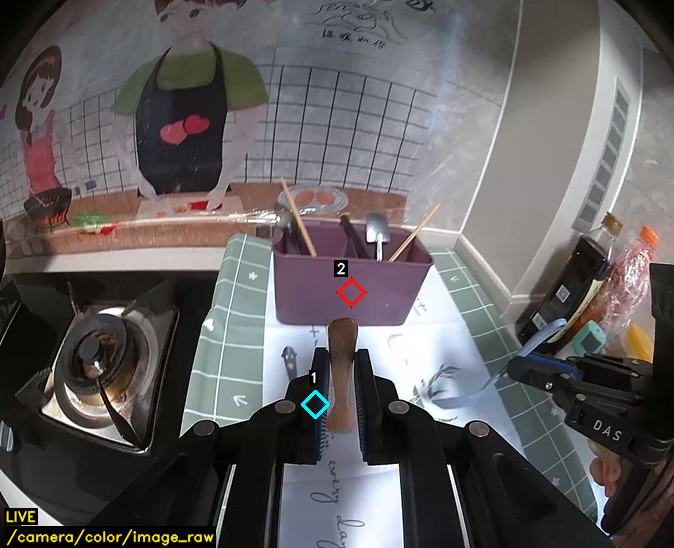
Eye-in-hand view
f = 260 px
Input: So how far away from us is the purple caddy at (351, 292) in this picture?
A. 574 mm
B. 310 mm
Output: B. 310 mm
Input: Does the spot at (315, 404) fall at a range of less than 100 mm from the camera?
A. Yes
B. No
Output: A. Yes
